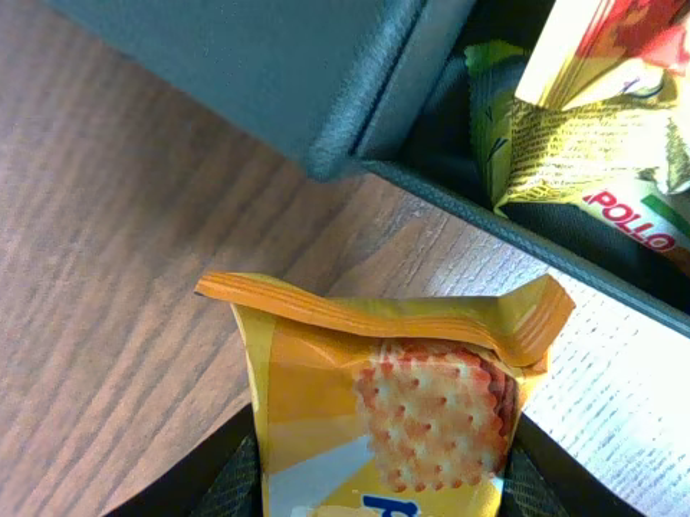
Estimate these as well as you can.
Report the depth value at the point at (545, 175). Report lengths in cm. Answer: 11 centimetres
What's the distance from my viewpoint to the point at (260, 384)? Report lengths in cm. Answer: 8 centimetres
Give the depth of the point at (334, 132) relative to the camera. Report lengths in cm. Answer: 7 centimetres
Can you tell if the point at (296, 33) is closer to the camera than the point at (59, 434)? Answer: yes
For this image, determine the depth of the point at (112, 332). Report lengths in cm. Answer: 18 centimetres
Compute the depth of the point at (594, 376) in camera coordinates. Report lengths in cm. Answer: 15 centimetres
need distance the point at (112, 332) to the point at (296, 33)
Report lengths in cm. Answer: 15 centimetres
